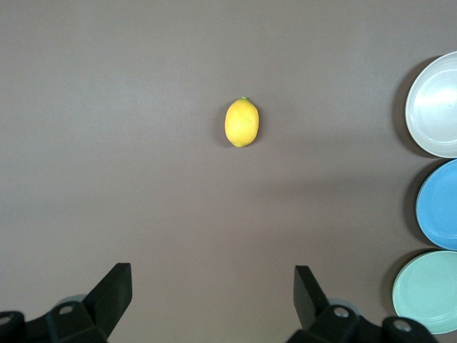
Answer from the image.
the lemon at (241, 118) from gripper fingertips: 36.9 cm
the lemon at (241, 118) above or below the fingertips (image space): above
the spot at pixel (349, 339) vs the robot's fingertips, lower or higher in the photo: lower
